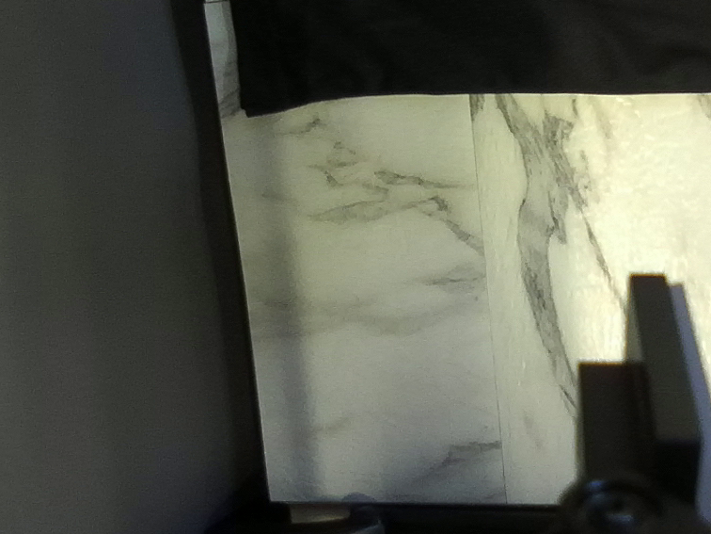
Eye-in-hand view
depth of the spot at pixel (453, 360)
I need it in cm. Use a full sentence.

Seen from the camera, the spot at pixel (453, 360) lies at a depth of 60.1 cm.

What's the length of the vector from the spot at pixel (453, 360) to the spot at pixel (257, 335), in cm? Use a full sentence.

The distance from the spot at pixel (453, 360) to the spot at pixel (257, 335) is 12.8 cm.

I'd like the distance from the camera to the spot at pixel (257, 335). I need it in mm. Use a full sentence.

From where the picture was taken, the spot at pixel (257, 335) is about 650 mm away.

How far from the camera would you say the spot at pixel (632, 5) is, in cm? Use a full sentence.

Seen from the camera, the spot at pixel (632, 5) lies at a depth of 52.8 cm.

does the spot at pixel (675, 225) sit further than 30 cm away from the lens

yes

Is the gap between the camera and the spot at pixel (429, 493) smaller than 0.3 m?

no

